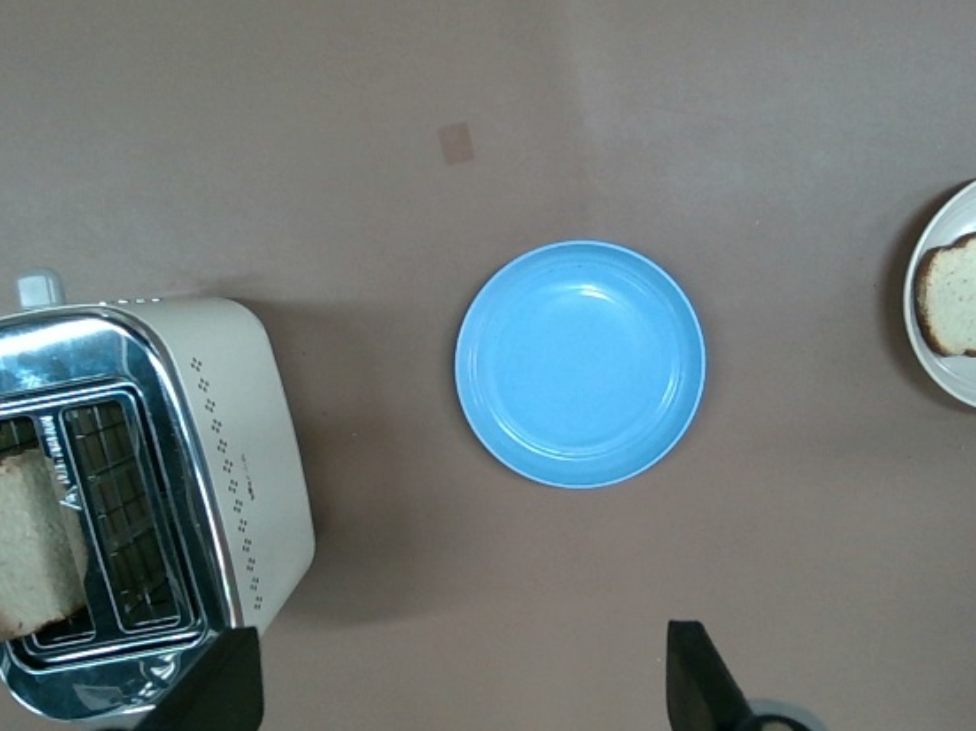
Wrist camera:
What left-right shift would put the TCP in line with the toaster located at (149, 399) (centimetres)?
Left 19.6 centimetres.
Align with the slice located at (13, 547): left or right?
Left.
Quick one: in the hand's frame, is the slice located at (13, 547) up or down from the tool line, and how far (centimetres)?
Down 5.1 centimetres.
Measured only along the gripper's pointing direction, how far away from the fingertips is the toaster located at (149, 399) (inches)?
Approximately 8.9 inches.
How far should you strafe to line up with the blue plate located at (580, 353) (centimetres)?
Right 6.5 centimetres.
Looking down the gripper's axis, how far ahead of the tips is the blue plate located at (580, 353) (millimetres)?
Approximately 400 millimetres.
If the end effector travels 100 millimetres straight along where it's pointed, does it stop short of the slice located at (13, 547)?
Yes.
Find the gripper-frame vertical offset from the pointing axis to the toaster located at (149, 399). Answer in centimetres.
Up 3.1 centimetres.
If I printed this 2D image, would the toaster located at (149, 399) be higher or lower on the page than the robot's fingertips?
Higher.
